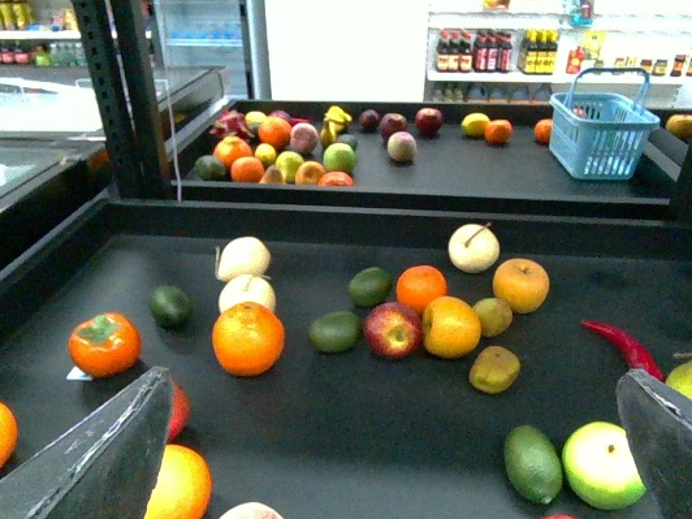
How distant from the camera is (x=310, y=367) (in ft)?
2.368

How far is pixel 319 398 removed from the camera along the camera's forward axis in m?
0.671

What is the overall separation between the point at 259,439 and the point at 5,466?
28.8 cm

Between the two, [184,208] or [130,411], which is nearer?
[130,411]

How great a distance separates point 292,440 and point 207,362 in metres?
0.190

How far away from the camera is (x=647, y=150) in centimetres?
136.4

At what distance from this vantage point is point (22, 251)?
929 mm

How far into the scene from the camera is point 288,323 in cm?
80.8

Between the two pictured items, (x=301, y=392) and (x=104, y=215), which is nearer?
(x=301, y=392)

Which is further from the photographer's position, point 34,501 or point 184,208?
point 184,208

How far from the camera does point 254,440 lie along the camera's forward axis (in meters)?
0.614

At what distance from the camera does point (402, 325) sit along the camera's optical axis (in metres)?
0.715

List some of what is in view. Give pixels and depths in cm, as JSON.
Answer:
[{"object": "red chilli", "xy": [626, 345], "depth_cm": 72.1}, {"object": "yellow-orange lemon", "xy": [176, 497], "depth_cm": 48.0}]

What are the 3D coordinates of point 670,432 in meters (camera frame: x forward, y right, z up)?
(0.086, 0.055, -0.029)

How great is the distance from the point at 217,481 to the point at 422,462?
0.754ft

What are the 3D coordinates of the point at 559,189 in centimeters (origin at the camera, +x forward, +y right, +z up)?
(132.4, 54.7, 17.9)

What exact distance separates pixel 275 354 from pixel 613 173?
1.108 m

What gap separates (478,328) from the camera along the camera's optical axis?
0.726 m
